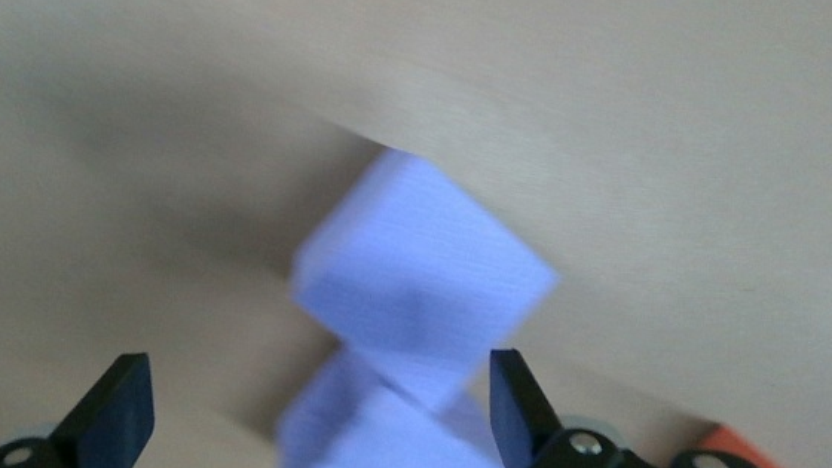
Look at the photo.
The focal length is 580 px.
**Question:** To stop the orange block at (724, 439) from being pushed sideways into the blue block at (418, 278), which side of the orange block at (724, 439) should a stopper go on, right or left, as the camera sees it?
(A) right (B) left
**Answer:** (B)

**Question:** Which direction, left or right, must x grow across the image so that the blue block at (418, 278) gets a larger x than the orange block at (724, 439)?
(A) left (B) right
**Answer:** (A)

